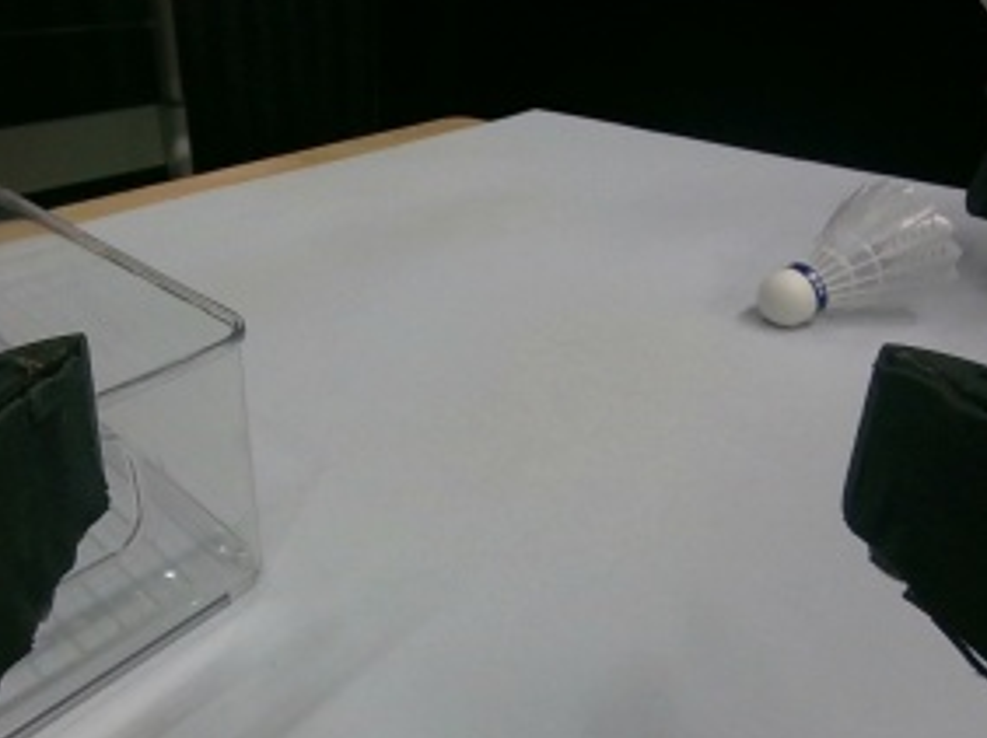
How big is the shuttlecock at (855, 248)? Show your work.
True size ≈ 9.1 cm
Edges: (769, 273), (951, 221)
Apparent size = sqrt((951 - 769)^2 + (273 - 221)^2) = 189 px
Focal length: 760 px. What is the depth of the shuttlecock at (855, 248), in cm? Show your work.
Distance from the camera = focal length * true size / apparent size = 760 * 9.1 / 189 = 36.6 cm
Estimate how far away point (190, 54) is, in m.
1.870
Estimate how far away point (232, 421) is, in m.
0.181
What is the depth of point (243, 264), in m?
0.403
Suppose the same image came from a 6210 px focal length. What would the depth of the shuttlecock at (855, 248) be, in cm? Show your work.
Distance from the camera = focal length * true size / apparent size = 6210 * 9.1 / 189 = 299.0 cm
